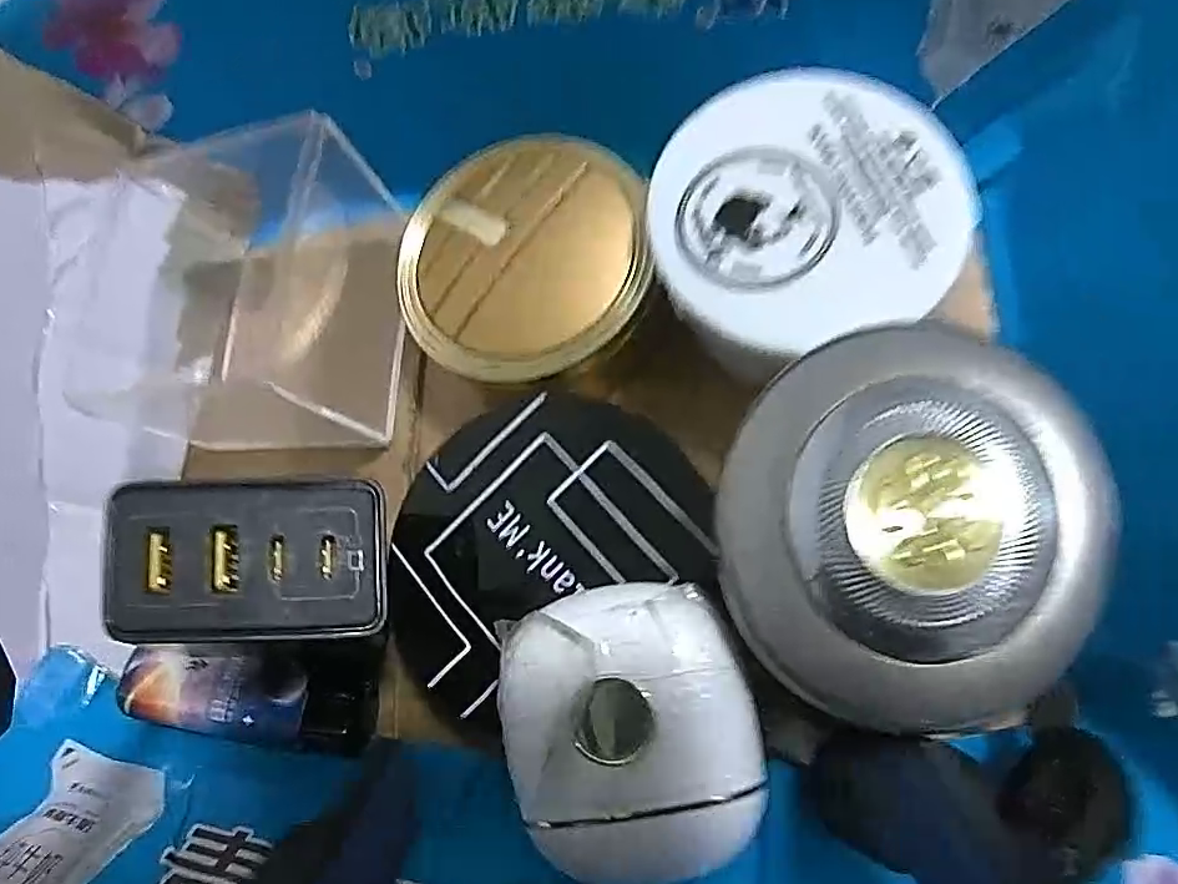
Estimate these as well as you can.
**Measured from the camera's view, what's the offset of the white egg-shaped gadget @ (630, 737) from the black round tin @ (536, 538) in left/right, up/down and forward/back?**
20 millimetres right / 34 millimetres down / 29 millimetres back

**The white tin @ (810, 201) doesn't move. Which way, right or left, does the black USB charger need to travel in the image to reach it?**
right

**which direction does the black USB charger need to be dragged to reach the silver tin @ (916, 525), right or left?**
right

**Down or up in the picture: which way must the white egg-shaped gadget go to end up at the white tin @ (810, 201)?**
up

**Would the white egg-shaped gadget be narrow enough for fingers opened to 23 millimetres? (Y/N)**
N

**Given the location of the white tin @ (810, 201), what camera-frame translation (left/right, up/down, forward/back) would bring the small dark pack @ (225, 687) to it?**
138 millimetres right / 103 millimetres up / 31 millimetres back

